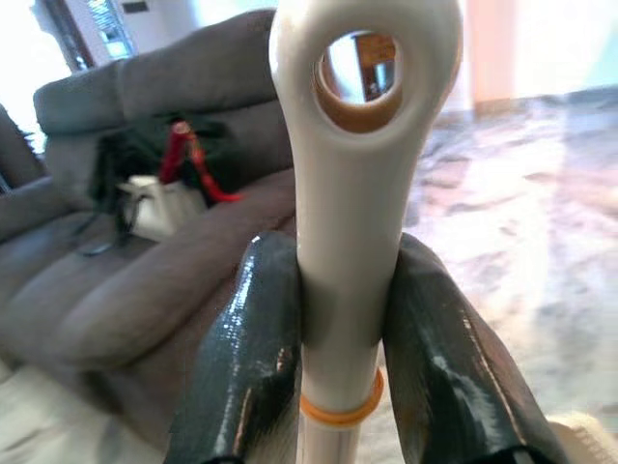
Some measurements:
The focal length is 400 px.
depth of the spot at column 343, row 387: 98 mm
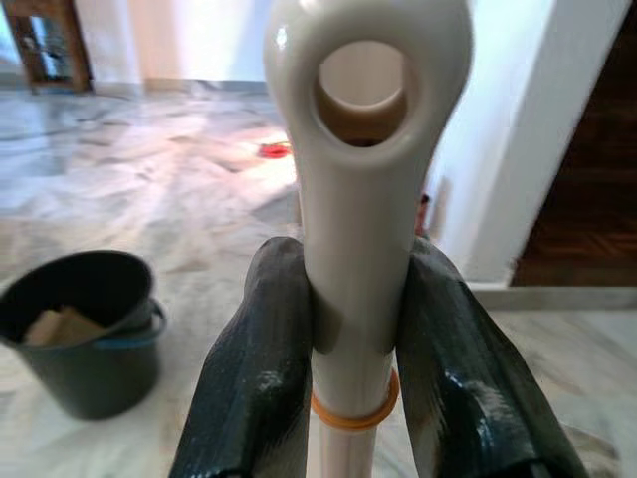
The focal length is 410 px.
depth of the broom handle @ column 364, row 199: 64 mm
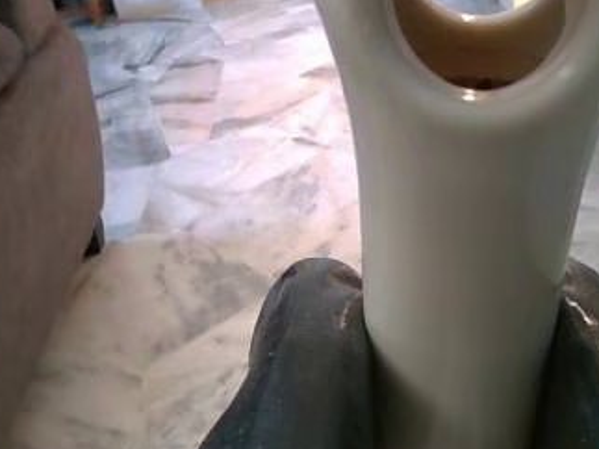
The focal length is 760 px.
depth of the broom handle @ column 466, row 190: 63 mm
